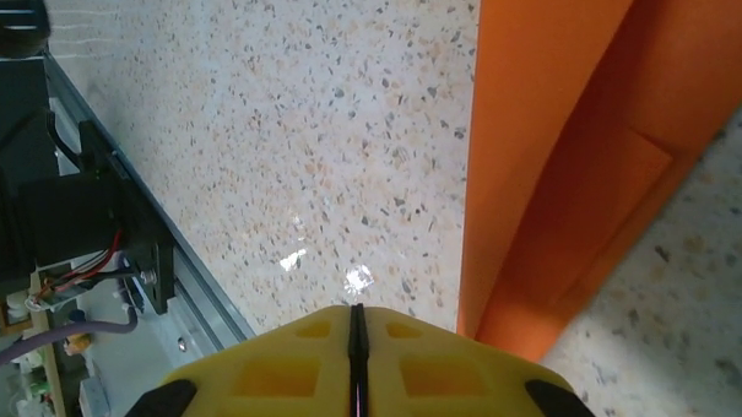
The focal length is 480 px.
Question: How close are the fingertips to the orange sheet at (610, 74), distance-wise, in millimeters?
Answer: That's about 66 mm.

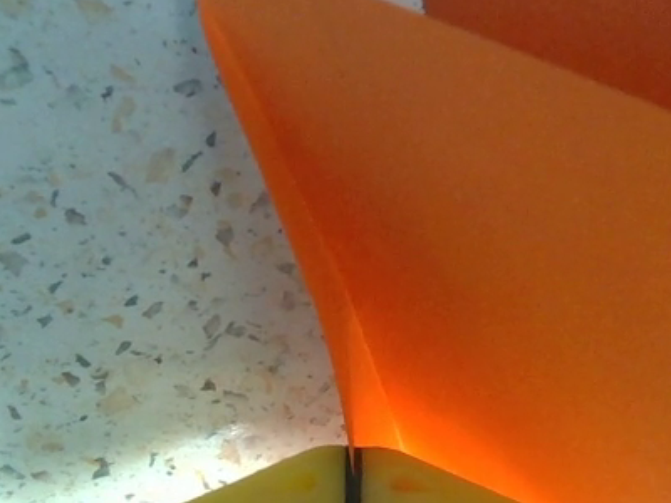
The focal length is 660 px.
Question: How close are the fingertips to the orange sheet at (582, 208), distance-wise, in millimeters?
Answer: That's about 50 mm.

